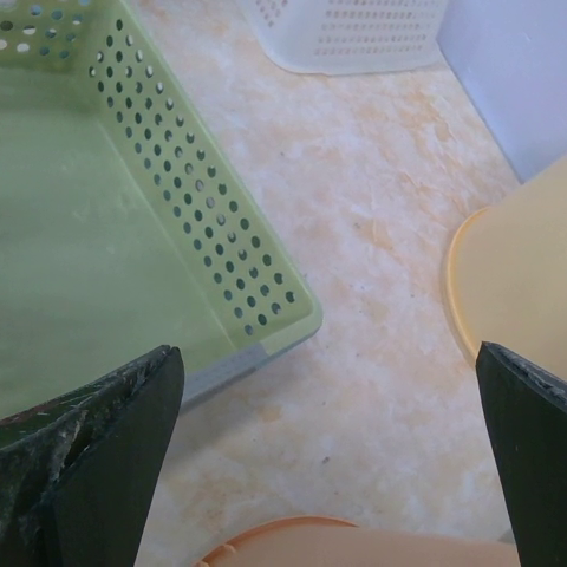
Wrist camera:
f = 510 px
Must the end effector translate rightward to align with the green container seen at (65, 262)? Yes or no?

no

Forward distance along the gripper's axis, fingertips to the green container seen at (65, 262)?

155 millimeters

